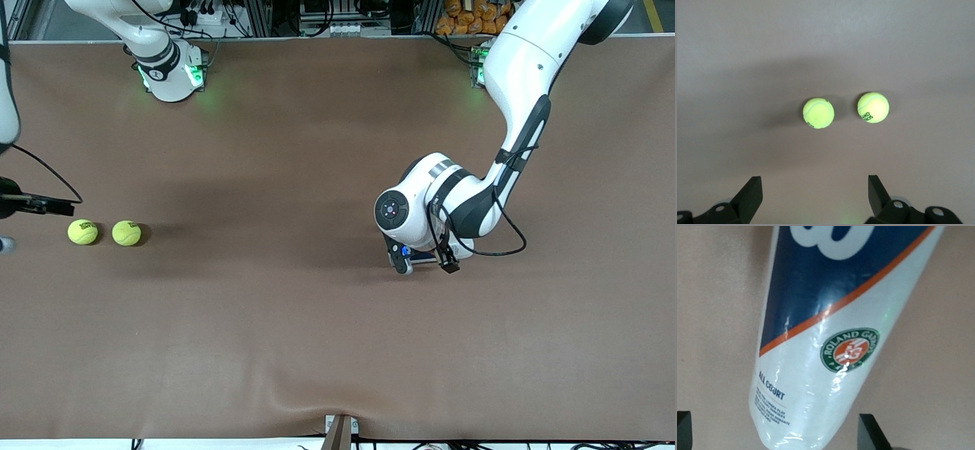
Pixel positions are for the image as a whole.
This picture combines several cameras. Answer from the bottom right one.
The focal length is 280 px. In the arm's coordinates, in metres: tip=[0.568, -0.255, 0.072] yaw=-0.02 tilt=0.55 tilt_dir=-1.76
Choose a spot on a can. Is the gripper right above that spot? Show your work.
Can: pixel (849, 290)
Where the gripper would land: (778, 413)
Error right in the image ≈ 0.033 m
Error up in the image ≈ 0.090 m
Image right, in the arm's axes = (cos(yaw), sin(yaw)) = (cos(-0.02), sin(-0.02)) = (1.000, -0.020)
Image up, in the arm's axes = (-sin(yaw), cos(yaw)) = (0.020, 1.000)
Move = error right × image right + error up × image up = 0.033 × (1.000, -0.020) + 0.090 × (0.020, 1.000) = (0.035, 0.089) m
Target = tip + move = (0.568, -0.255) + (0.035, 0.089) = (0.603, -0.166) m
Length of the move = √(0.035² + 0.089²) = 0.096 m
Lined up (within 0.02 m)? 0.096 ≥ 0.02, so no
